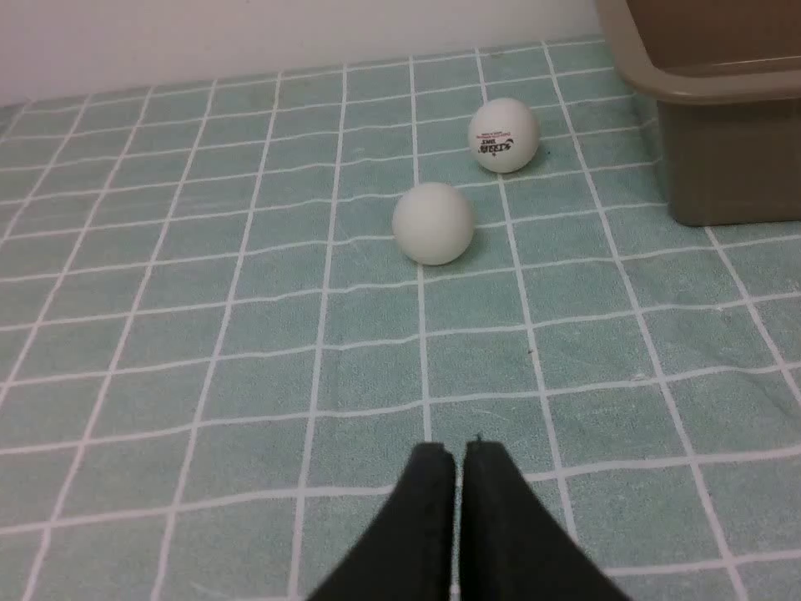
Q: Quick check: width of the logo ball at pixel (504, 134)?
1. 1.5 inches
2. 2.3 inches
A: 1.
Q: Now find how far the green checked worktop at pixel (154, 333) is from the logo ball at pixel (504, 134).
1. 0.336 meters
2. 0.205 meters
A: 2.
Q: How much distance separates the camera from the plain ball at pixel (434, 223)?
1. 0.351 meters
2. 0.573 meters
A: 1.
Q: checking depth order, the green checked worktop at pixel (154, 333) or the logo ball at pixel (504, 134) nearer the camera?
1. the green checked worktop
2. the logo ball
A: 1.
